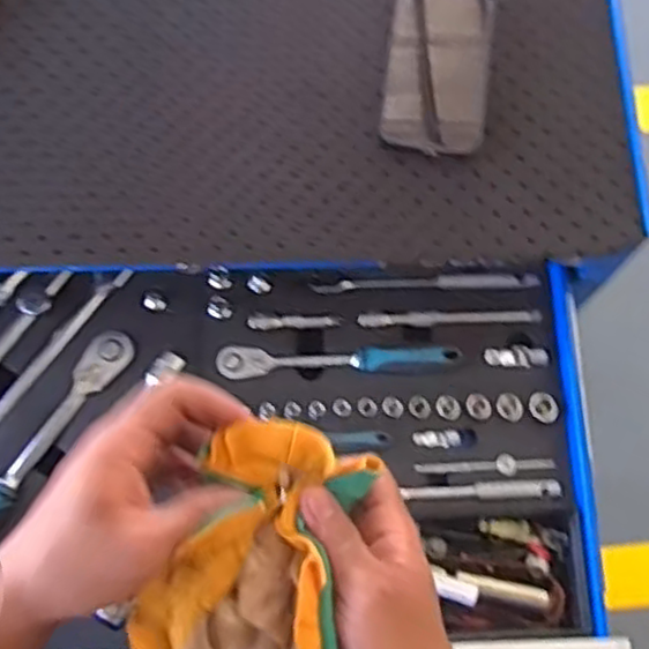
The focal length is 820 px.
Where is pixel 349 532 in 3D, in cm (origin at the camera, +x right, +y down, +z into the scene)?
(1.2, 10.3, 39.9)

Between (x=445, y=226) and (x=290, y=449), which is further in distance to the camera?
(x=445, y=226)

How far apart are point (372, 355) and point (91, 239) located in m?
0.229

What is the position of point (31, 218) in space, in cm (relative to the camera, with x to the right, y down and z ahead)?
(-20.9, -7.5, 59.0)

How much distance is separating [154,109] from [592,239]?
342 mm

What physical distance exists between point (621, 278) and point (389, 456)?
6.240ft

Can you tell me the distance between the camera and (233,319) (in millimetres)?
662

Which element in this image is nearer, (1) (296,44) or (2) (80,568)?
(2) (80,568)

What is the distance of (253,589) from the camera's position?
1.308 feet

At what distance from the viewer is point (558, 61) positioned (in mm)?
657

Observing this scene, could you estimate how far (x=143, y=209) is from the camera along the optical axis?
1.968 feet

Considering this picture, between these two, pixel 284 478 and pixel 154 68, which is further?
pixel 154 68

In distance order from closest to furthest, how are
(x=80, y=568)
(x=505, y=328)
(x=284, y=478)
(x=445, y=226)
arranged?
(x=80, y=568)
(x=284, y=478)
(x=445, y=226)
(x=505, y=328)

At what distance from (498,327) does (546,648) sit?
248 millimetres

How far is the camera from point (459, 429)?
2.066ft

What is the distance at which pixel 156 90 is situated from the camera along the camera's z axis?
635mm

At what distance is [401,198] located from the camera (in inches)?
23.86

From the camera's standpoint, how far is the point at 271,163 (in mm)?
614

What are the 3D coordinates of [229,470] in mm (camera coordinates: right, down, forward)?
(-49, 76, 420)

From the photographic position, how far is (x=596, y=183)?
0.613 m

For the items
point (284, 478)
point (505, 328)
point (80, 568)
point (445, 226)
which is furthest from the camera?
point (505, 328)

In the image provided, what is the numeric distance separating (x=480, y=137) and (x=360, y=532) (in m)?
0.332

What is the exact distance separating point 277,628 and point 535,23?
51.6cm
